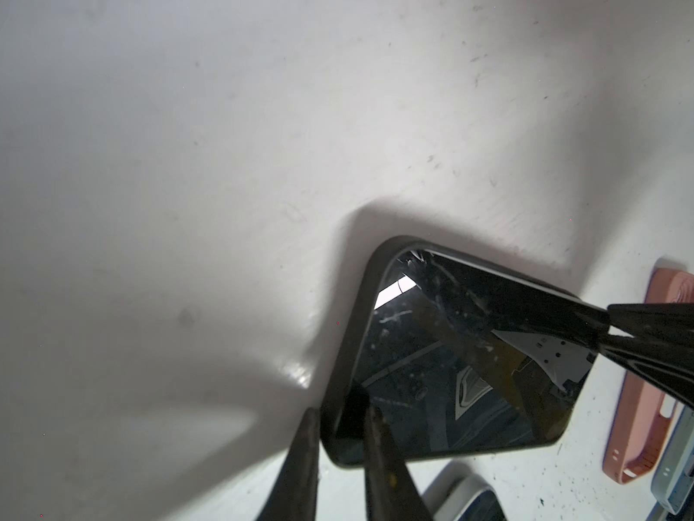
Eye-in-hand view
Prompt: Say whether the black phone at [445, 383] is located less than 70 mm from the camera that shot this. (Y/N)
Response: N

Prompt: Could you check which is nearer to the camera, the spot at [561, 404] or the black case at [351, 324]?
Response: The black case at [351, 324]

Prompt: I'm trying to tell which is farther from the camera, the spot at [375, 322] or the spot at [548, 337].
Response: The spot at [548, 337]

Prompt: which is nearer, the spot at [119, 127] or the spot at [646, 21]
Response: The spot at [119, 127]

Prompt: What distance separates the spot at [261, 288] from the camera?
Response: 80 mm

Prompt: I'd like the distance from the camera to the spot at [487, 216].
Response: 114 mm

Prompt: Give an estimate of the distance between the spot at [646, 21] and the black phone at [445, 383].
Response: 195 mm

